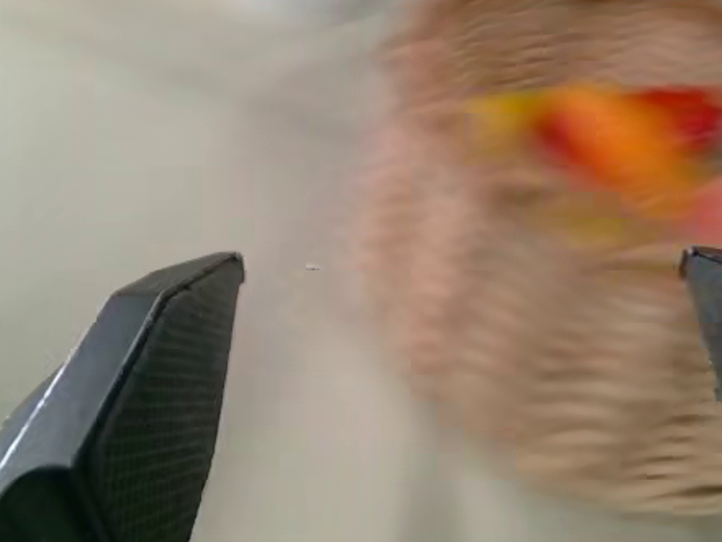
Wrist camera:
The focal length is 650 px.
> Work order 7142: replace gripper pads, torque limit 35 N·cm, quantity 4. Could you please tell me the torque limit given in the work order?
35 N·cm
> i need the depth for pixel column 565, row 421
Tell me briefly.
That's 174 mm.
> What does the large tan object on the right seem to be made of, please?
Woven natural fibre, such as wicker
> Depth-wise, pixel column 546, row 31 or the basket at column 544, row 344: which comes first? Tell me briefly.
The nearer one is the basket at column 544, row 344.
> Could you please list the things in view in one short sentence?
A woven tan basket holding blurry red, orange and yellow items sits on a pale surface, with two dark gripper fingers at the edges.
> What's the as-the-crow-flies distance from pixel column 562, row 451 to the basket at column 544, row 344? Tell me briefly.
Approximately 41 mm.
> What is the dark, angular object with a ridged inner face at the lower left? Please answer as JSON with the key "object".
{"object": "gripper finger"}
